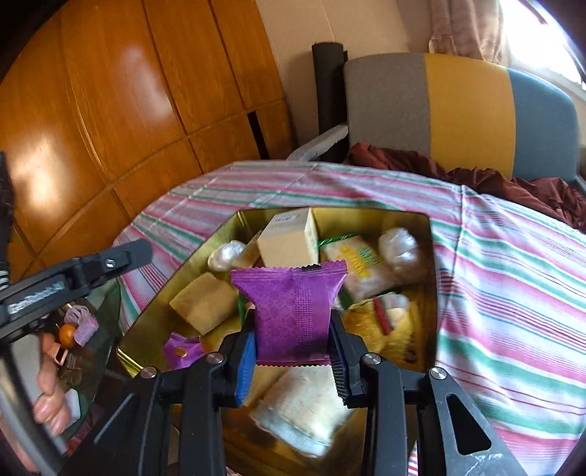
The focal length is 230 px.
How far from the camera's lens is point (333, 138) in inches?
31.89

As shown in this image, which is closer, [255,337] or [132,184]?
[255,337]

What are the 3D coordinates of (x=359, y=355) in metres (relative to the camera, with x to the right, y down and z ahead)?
(0.026, 0.038, 0.078)

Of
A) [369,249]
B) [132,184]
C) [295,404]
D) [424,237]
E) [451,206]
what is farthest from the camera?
[132,184]

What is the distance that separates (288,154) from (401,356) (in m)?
1.39

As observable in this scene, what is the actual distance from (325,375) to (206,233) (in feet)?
1.21

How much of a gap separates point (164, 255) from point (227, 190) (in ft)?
0.81

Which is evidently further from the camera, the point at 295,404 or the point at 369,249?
the point at 369,249

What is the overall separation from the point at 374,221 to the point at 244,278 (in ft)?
0.66

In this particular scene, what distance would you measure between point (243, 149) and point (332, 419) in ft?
3.87

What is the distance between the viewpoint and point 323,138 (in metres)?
0.78

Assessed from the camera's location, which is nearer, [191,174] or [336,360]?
[336,360]

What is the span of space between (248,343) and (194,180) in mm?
795

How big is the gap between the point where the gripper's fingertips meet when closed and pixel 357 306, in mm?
57

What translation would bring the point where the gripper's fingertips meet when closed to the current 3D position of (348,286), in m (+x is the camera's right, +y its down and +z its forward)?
(0.054, -0.008, 0.082)

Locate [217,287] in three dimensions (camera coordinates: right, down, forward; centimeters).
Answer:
(-8.0, 3.4, 23.4)

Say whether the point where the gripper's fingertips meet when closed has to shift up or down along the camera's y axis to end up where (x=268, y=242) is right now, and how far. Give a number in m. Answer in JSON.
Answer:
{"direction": "up", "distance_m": 0.050}

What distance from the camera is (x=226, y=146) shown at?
97.0 centimetres

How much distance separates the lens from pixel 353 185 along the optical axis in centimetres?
39.4

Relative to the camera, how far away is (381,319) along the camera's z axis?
0.470 ft

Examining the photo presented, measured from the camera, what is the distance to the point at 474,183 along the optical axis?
0.33 metres

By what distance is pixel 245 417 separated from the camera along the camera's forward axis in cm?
15.8

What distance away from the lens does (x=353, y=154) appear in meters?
0.51

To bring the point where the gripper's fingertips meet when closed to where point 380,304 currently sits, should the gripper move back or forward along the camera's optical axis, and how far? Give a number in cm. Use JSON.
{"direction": "forward", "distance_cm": 2.0}

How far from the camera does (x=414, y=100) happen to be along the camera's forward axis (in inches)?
24.90

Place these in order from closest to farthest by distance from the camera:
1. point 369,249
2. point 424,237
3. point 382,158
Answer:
1. point 424,237
2. point 369,249
3. point 382,158

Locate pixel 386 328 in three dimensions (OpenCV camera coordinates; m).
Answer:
(0.065, 0.050, 0.140)
